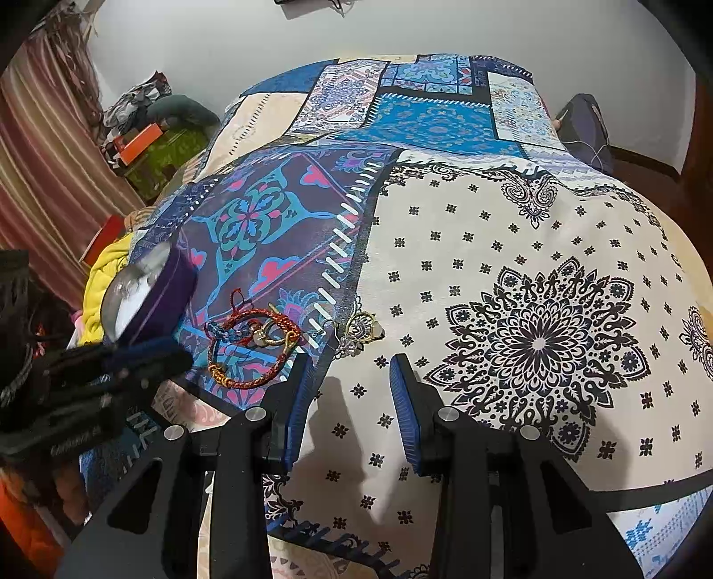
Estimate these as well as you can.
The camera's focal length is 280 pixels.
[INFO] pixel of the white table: not visible
